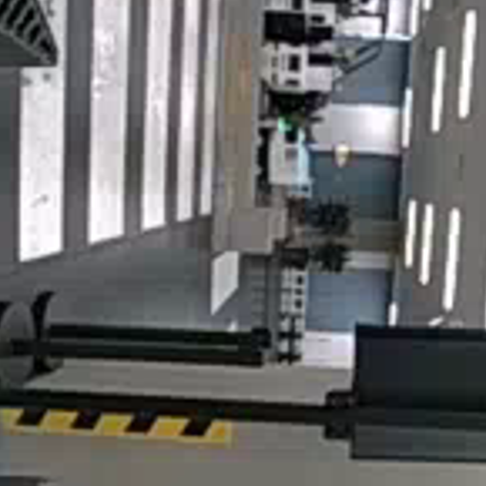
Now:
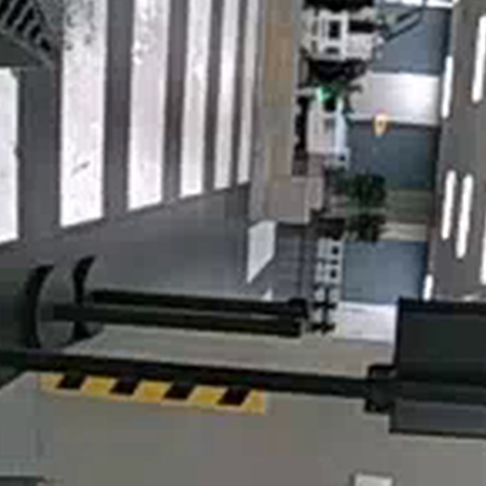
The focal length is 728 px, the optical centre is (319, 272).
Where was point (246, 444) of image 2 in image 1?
[210, 476]
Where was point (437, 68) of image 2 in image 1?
[396, 99]
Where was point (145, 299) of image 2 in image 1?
[106, 332]
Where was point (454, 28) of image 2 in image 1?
[412, 60]
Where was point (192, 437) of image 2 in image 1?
[155, 470]
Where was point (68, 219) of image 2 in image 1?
[26, 253]
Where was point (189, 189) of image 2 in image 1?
[151, 221]
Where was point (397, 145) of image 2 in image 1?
[359, 175]
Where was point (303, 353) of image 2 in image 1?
[264, 382]
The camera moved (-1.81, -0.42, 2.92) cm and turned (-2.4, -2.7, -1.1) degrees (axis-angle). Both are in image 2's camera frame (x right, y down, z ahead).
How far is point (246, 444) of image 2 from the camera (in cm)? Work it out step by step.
Same point in image 1: (210, 476)
Lens distortion: small
Without the rotation = (210, 476) rotated by (2.4, 2.7, 1.1) degrees = (242, 441)
Parallax in x = 242 − 246 = -4 px, too small to triangulate
Depth by eye ≈ 248.0 cm
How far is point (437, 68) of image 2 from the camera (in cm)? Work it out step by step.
Same point in image 1: (396, 99)
Lens distortion: small
Without the rotation = (396, 99) rotated by (2.4, 2.7, 1.1) degrees = (436, 67)
Parallax in x = 436 − 437 = -1 px, too small to triangulate
Depth by eye ≈ 1071.1 cm
